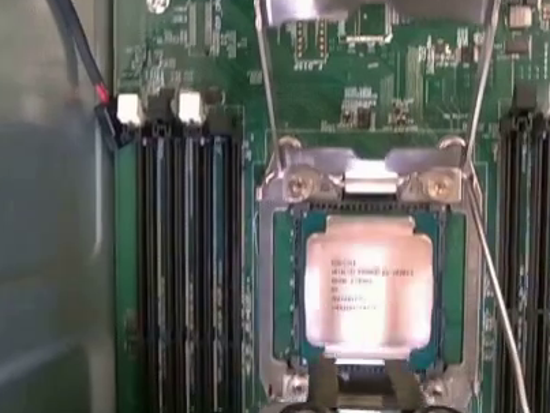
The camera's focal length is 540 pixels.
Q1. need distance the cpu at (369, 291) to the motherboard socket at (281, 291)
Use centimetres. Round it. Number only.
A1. 3

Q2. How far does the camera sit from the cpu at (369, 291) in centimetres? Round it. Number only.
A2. 18

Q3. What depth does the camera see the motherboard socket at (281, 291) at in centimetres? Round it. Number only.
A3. 19

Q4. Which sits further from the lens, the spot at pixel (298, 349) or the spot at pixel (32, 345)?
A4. spot at pixel (298, 349)

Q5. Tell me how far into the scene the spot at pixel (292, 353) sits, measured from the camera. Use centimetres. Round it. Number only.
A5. 19

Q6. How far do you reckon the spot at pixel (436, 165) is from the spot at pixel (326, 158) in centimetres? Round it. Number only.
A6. 4

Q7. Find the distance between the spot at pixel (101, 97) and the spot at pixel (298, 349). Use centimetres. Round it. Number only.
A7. 11

